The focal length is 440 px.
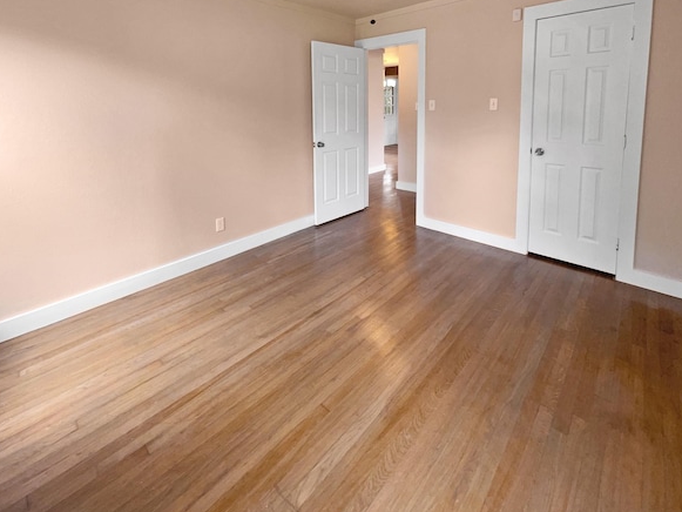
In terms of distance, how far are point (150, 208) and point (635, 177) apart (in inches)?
149

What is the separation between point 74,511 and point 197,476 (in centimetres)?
44

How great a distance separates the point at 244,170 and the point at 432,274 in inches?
81.0

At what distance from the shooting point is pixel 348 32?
5.12 meters

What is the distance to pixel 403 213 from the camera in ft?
18.7

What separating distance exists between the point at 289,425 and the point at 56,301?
210cm

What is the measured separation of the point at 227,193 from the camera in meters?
4.13

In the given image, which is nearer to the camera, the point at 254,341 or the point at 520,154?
the point at 254,341

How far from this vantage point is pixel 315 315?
10.1ft

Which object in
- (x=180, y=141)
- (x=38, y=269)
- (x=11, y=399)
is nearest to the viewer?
(x=11, y=399)

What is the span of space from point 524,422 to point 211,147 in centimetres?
325

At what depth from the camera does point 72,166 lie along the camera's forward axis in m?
3.02

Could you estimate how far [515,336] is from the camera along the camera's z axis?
8.96ft

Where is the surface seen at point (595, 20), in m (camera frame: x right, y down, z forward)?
(1.95, -1.80, 3.28)

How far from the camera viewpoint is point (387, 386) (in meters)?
2.28

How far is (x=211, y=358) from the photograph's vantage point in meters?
2.58

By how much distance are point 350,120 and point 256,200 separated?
5.47 ft

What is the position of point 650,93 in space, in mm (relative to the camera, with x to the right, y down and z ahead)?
(2217, -1164, 3084)

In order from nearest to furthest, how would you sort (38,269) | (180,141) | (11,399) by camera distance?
(11,399) < (38,269) < (180,141)

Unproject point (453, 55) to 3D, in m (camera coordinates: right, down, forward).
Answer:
(1.13, -2.00, 4.31)

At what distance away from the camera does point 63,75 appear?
2867 millimetres

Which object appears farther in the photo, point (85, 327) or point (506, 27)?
point (506, 27)

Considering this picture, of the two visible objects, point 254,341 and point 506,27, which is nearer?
point 254,341
